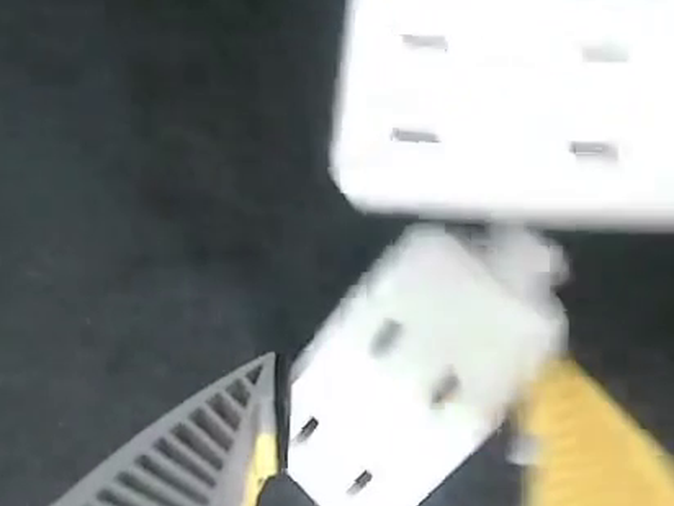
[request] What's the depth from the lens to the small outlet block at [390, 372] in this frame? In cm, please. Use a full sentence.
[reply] From the viewpoint of this photo, the small outlet block at [390, 372] is 12.0 cm away.
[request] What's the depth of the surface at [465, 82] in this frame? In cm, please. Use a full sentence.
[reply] From the viewpoint of this photo, the surface at [465, 82] is 9.9 cm away.
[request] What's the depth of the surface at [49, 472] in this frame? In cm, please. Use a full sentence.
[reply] From the viewpoint of this photo, the surface at [49, 472] is 15.6 cm away.
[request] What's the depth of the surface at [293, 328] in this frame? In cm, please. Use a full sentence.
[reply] From the viewpoint of this photo, the surface at [293, 328] is 13.5 cm away.
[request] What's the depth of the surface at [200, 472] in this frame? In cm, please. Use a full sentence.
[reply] From the viewpoint of this photo, the surface at [200, 472] is 9.8 cm away.
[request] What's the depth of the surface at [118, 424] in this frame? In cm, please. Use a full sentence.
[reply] From the viewpoint of this photo, the surface at [118, 424] is 14.9 cm away.
